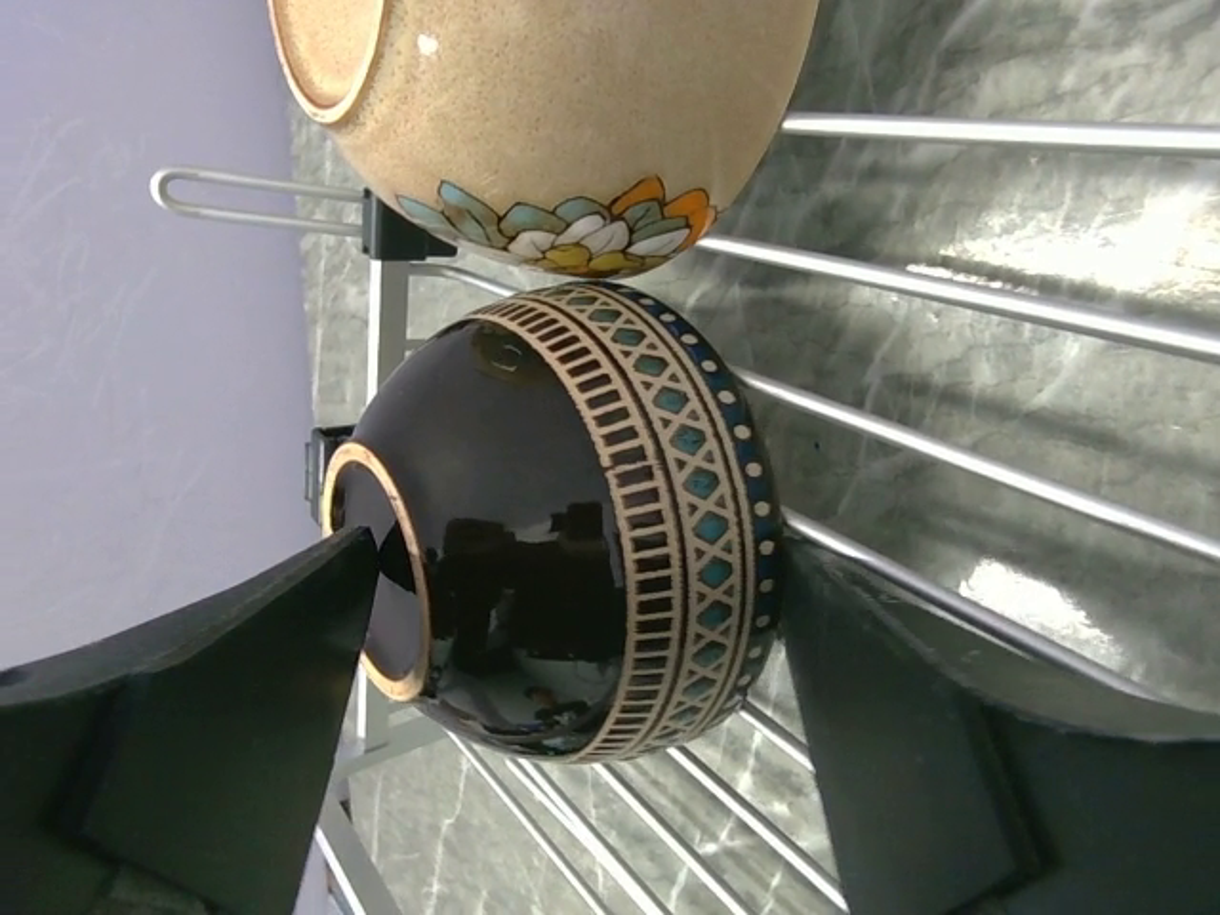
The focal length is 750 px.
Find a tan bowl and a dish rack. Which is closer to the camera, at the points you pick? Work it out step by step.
Tan bowl: pixel (574, 138), depth: about 12.1 cm
Dish rack: pixel (384, 734), depth: about 28.1 cm
Comparison: 12.1 < 28.1
Answer: tan bowl
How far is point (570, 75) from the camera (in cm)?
11.4
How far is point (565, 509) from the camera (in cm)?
11.9
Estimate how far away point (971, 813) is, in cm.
7.0
